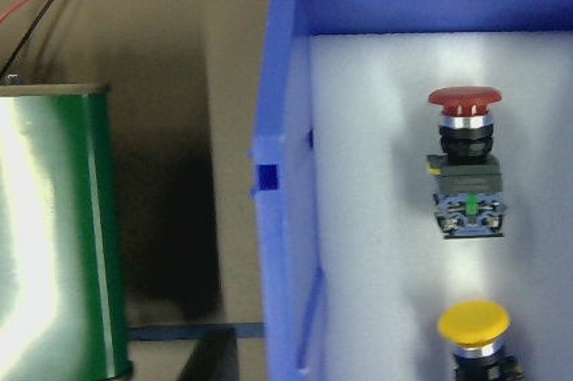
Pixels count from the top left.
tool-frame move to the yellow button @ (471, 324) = Right: 0.04 m, down: 0.07 m, forward: 0.17 m
